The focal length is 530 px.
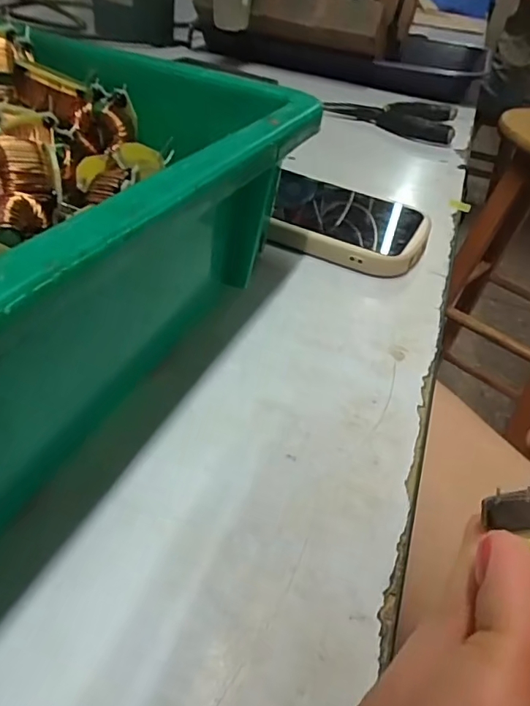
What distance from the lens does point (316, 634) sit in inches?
5.19

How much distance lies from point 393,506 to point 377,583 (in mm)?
27

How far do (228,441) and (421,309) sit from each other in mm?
130

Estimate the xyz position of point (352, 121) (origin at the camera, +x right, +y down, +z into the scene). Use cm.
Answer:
(8.3, -21.7, 50.1)

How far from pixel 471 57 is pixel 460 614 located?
34.92 inches

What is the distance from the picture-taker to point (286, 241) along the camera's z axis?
0.939 feet

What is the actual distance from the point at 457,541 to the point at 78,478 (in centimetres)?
22.1

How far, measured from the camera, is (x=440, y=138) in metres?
0.47

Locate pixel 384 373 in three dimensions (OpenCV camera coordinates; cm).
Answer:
(4.8, 0.8, 21.4)

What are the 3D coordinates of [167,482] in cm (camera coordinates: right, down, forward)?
(-2.9, 3.9, 16.1)

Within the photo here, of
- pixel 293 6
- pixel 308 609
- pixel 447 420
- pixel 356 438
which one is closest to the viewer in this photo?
pixel 308 609

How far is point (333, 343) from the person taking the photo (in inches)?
8.93

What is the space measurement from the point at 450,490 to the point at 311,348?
0.15 meters

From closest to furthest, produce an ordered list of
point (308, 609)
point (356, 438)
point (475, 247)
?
point (308, 609) < point (356, 438) < point (475, 247)

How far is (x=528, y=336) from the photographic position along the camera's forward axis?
5.666ft

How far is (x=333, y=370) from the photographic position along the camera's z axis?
0.21m

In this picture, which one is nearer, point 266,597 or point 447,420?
point 266,597

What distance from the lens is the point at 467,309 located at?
3.506 ft

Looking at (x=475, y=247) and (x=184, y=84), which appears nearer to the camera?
(x=184, y=84)

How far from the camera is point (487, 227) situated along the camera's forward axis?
0.79 meters

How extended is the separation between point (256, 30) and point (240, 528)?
2.080 ft

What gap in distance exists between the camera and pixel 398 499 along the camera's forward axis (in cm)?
16.7
